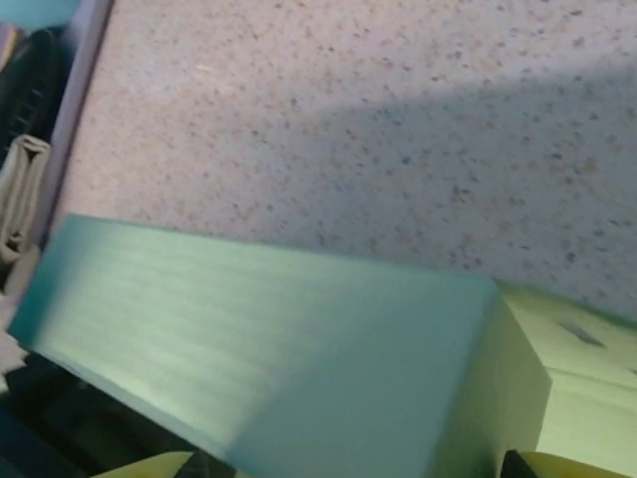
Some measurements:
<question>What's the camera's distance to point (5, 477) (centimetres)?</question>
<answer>15.6</answer>
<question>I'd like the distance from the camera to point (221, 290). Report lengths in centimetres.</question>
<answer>11.3</answer>
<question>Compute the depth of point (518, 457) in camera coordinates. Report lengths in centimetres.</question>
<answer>8.2</answer>
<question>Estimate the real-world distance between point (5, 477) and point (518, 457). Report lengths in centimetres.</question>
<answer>13.6</answer>
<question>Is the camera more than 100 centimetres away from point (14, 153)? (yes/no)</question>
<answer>No.</answer>
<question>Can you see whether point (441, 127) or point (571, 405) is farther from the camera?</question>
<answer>point (441, 127)</answer>
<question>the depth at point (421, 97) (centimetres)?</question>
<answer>23.4</answer>
